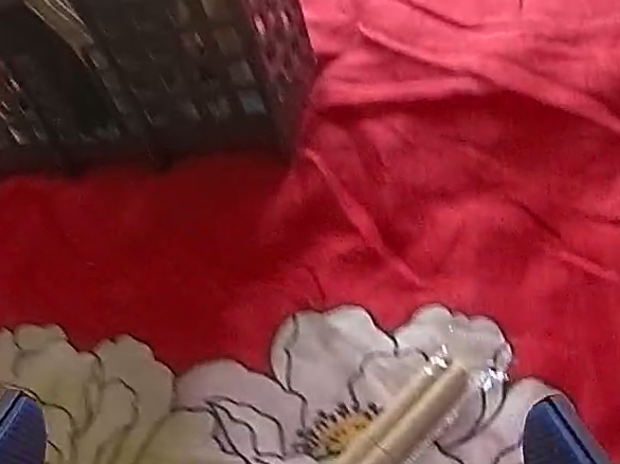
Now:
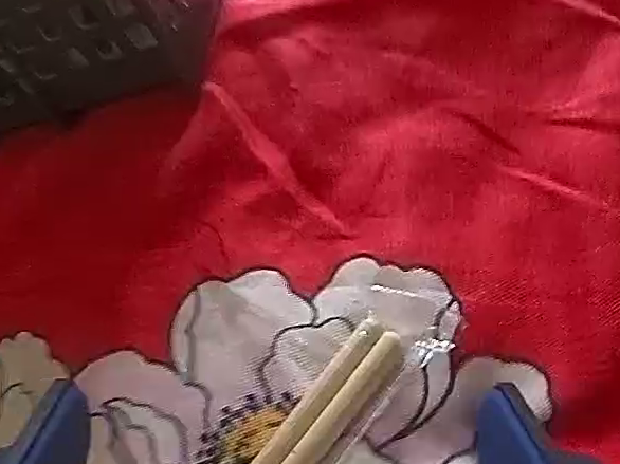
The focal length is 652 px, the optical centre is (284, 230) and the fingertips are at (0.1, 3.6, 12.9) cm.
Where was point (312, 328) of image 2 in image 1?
[393, 356]
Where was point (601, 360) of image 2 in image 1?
[616, 395]
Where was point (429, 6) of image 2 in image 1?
[499, 114]
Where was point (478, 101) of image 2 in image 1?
[534, 196]
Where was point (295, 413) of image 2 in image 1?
[378, 421]
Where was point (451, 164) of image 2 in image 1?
[510, 241]
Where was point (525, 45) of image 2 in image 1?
[574, 156]
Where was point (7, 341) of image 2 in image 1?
[108, 343]
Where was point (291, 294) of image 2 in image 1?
[375, 328]
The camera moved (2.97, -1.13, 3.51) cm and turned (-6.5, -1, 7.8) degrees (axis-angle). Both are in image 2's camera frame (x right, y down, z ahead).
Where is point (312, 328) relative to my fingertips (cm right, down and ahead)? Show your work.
In image 1: (393, 356)
Lens distortion: small
With the camera's turn undone = (393, 356) rotated by (6.5, 1, -7.8) degrees = (414, 265)
Disparity in x = 414 − 312 = 102 px
Pixels from centre = 414 − 284 = 130 px
Depth = (focal length × move right − pixels from centre × move ahead) ÷ disparity = (652 × 2.97 − 130 × 3.51) ÷ 102 = (1936.44 − 456.3) ÷ 102 = 1480.14 ÷ 102 = 14.5 cm
Right of the camera = (x − centre x) × depth ÷ focal length = (312 − 284) × 14.5 ÷ 652 = 0.6 cm
Down from the camera = (y − centre y) × depth ÷ focal length = (328 − 230) × 14.5 ÷ 652 = 2.2 cm
Offset = (right, down, depth) − fingertips = (0.6, 2.2, 14.5) − (0.1, 3.6, 12.9) = (0.5, -1.4, 1.6) cm
Between the fingers? no
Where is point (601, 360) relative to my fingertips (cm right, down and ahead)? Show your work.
In image 1: (616, 395)
Lens distortion: large, but it mostly cancels out here
With the camera's turn undone = (616, 395) rotated by (6.5, 1, -7.8) degrees = (639, 273)
Disparity in y = 273 − 360 = -87 px
Pixels from centre = 273 − 230 = 43 px
Depth = (focal length × move down − pixels from centre × move ahead) ÷ disparity = (652 × (-1.13) − 43 × 3.51) ÷ (-87) = (-736.76 − 150.93) ÷ (-87) = -887.69 ÷ (-87) = 10.2 cm
Right of the camera ≈ 5.5 cm
Down from the camera ≈ 2.3 cm
Offset = (right, down, depth) − fingertips = (5.5, 2.3, 10.2) − (0.1, 3.6, 12.9) = (5.4, -1.3, -2.7) cm
Between the fingers? no
